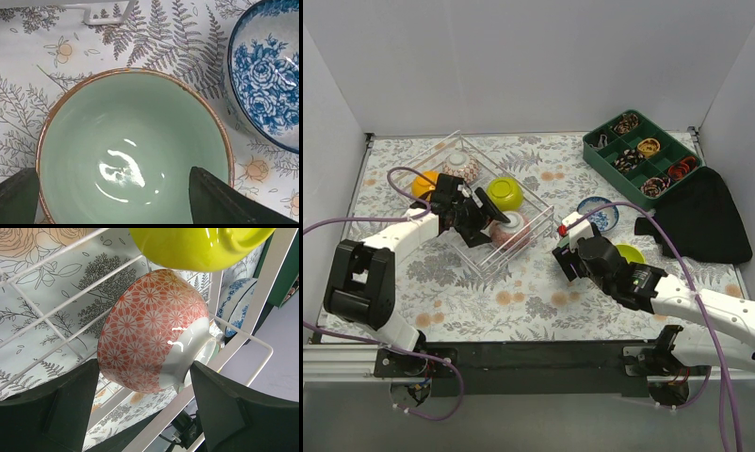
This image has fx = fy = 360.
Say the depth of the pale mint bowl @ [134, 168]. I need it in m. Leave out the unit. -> 0.249
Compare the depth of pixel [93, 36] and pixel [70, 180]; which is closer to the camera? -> pixel [70, 180]
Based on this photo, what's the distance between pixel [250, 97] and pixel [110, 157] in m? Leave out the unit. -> 0.128
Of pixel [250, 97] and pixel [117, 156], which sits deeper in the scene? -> pixel [250, 97]
